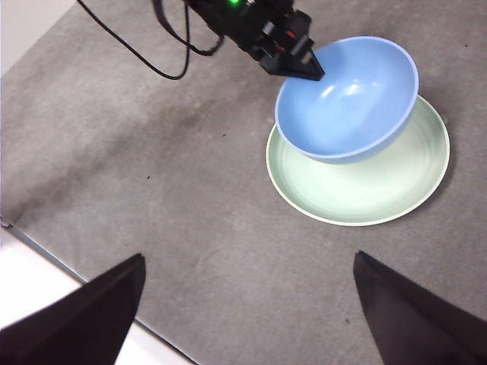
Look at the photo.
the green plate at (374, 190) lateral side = right
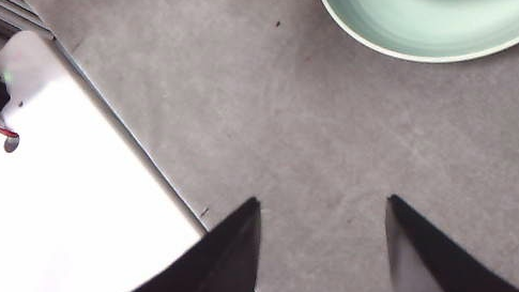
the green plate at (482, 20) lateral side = right
